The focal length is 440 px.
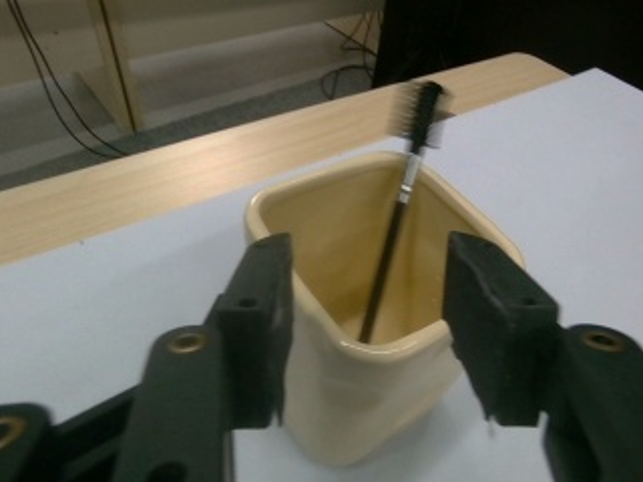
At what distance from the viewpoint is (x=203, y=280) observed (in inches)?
10.32

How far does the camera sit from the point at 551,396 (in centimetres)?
7.1

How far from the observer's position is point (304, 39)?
5.866 ft

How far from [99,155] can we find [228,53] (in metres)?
0.618

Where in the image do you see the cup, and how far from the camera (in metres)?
(358,402), 0.140 metres

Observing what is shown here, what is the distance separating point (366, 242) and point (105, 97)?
1.421 metres

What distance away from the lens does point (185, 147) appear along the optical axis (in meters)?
0.381

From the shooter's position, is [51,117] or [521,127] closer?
[521,127]

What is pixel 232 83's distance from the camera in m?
1.661

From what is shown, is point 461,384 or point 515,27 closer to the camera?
point 461,384

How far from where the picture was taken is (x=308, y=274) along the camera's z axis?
208mm

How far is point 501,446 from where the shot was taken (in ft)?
0.698

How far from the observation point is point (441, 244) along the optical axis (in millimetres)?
183

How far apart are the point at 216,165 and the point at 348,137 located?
128mm

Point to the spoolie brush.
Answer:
(390, 242)

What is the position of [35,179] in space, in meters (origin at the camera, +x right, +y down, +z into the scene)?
(-0.809, -0.173, 1.237)

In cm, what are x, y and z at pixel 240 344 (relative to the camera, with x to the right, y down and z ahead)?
(-1.4, 1.7, 7.3)

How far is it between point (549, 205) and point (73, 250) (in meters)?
0.344

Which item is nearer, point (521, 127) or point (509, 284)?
point (509, 284)
